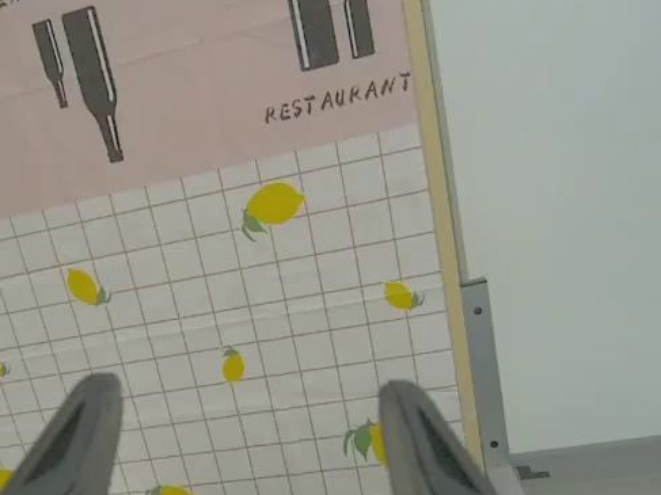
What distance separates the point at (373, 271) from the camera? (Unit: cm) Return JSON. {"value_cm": 86}
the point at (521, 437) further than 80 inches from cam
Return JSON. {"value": false}
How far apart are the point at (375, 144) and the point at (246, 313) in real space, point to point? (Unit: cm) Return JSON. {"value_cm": 27}
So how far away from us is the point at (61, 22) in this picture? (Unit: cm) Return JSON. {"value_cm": 83}
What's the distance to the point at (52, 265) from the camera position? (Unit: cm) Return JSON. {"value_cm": 88}
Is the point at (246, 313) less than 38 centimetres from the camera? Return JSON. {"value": false}
